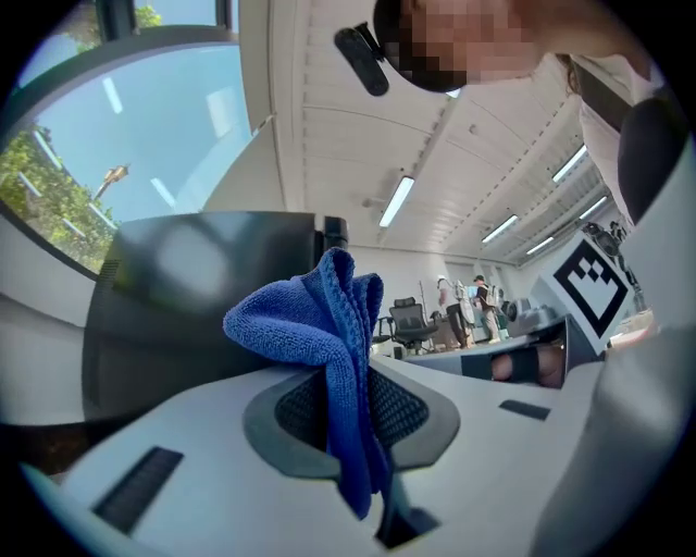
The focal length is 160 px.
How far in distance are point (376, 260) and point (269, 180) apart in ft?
9.937

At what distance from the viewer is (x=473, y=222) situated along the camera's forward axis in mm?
3481

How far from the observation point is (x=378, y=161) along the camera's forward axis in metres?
2.319

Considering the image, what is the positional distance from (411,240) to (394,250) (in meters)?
0.559

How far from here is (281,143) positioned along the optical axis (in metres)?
1.675

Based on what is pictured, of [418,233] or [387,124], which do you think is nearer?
[387,124]

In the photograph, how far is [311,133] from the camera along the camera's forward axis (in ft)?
6.026

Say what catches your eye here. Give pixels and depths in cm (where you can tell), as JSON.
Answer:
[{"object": "cloth", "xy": [332, 360], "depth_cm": 7.6}, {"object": "fridge", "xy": [207, 294]}]

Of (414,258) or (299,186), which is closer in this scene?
(299,186)

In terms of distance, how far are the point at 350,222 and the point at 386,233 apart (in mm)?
917

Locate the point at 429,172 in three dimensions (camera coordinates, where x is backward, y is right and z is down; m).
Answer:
(-2.472, 1.458, -1.839)

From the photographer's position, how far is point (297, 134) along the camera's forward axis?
5.962 ft

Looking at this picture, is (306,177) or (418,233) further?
(418,233)

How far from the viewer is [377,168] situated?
7.958 feet

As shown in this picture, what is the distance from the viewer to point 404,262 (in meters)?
4.289

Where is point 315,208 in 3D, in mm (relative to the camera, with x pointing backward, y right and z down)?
(-3145, -620, -1357)

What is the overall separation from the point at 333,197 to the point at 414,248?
2.901 meters

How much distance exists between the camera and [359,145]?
2061mm
